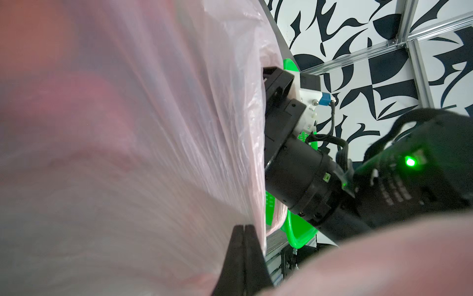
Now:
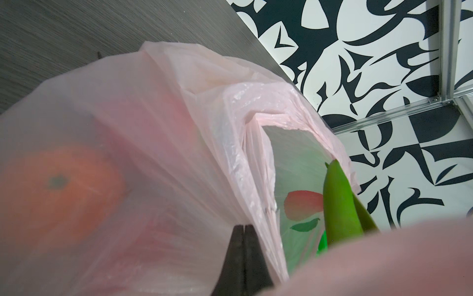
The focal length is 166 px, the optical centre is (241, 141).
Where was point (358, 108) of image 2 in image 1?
[327, 48]
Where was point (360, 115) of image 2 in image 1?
[328, 56]
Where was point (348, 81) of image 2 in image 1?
[322, 12]
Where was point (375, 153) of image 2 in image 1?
[336, 95]
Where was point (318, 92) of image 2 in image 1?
[291, 25]
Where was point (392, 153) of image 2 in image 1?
[349, 94]
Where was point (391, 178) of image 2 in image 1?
[345, 116]
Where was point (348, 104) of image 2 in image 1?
[319, 43]
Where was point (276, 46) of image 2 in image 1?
out of view
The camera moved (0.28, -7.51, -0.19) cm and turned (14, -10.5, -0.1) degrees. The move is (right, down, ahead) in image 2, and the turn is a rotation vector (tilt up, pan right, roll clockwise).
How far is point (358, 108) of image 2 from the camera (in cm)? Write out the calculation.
Same point in image 1: (327, 48)
Lens distortion: small, but non-square pixels can throw off triangulation
Depth ≈ 78.8 cm
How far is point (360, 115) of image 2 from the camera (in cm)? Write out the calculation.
Same point in image 1: (328, 56)
Lens distortion: small, but non-square pixels can throw off triangulation
Depth ≈ 82.5 cm
